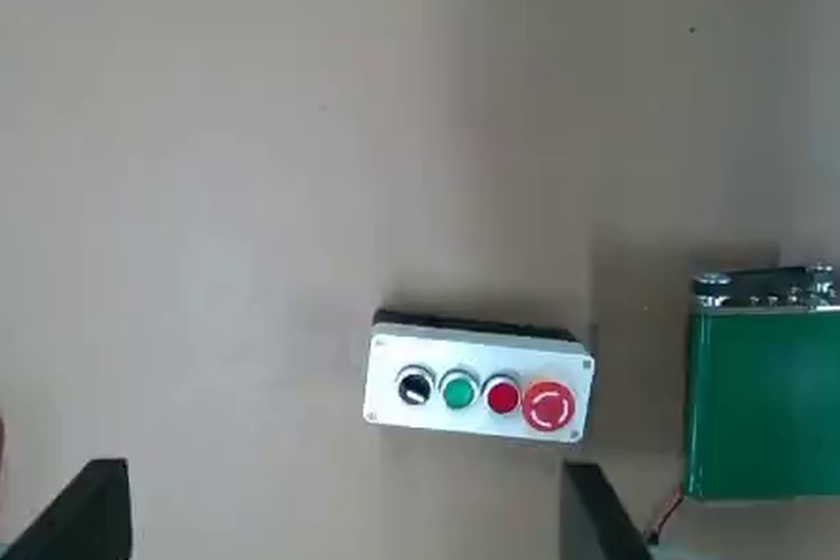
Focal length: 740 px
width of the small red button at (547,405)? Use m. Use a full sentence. Edge to edge, the small red button at (547,405) spans 0.037 m.
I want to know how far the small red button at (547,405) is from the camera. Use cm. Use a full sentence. The small red button at (547,405) has a depth from the camera of 53.9 cm.
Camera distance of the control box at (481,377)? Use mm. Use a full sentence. The control box at (481,377) is at a depth of 554 mm.
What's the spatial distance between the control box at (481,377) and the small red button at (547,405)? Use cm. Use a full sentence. The real-world distance between the control box at (481,377) and the small red button at (547,405) is approximately 5.2 cm.
